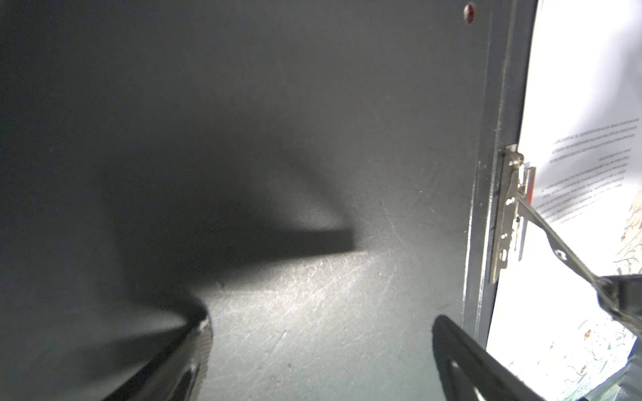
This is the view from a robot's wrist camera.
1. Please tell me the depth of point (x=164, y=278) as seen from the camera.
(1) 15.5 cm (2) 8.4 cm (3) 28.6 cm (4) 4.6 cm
2
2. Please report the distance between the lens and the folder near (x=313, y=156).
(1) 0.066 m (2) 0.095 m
2
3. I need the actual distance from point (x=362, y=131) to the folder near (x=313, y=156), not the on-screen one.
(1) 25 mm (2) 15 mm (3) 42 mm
1
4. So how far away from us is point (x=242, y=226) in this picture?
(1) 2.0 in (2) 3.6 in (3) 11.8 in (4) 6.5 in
2
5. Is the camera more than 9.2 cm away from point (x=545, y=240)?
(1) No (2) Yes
2
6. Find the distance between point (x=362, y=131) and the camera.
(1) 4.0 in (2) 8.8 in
1
